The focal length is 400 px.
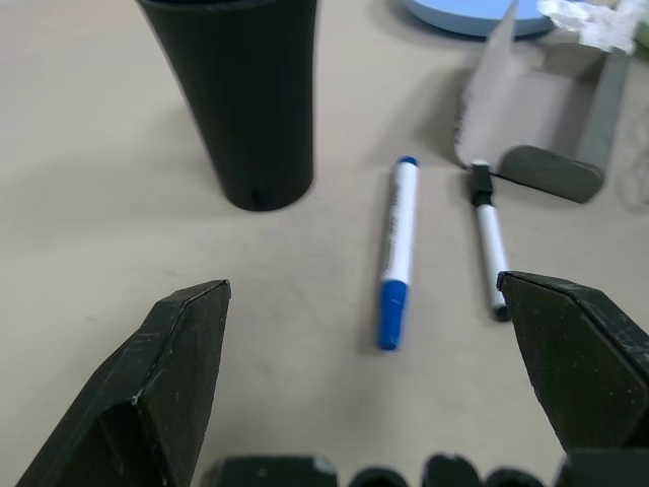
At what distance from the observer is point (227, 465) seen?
49 mm

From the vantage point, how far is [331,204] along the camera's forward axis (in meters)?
0.213

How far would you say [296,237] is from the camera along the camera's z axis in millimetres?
198

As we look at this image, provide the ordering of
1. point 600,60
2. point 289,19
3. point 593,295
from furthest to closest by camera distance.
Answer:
point 600,60 → point 289,19 → point 593,295

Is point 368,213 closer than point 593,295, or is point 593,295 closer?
point 593,295

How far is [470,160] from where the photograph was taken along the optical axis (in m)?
0.226

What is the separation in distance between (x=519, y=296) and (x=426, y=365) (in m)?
0.069

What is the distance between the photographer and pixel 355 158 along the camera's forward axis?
0.237 meters

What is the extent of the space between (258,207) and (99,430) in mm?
155

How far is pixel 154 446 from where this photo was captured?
0.200 feet

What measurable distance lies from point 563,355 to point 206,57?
0.139m

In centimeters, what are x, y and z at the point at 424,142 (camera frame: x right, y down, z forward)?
(6.1, -6.3, 24.4)

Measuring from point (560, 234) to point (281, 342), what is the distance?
14.5cm

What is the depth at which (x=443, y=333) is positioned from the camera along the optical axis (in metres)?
0.163

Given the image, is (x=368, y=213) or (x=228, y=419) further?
(x=368, y=213)

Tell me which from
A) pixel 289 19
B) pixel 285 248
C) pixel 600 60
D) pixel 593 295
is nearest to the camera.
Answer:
pixel 593 295

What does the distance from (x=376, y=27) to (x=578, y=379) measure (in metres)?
0.352

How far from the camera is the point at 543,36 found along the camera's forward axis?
325mm

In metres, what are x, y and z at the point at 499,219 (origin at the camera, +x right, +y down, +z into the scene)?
(0.089, -0.013, 0.203)

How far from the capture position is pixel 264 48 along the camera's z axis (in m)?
0.141

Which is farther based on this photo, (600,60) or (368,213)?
(600,60)

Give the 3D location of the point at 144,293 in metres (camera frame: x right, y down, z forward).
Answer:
(-0.081, 0.022, 0.178)

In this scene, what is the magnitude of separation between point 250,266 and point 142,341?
12.0 cm
